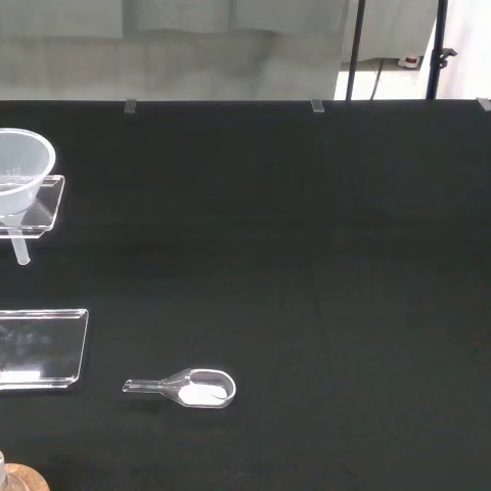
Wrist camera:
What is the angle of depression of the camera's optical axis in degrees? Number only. 40
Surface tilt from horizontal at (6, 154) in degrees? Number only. 65
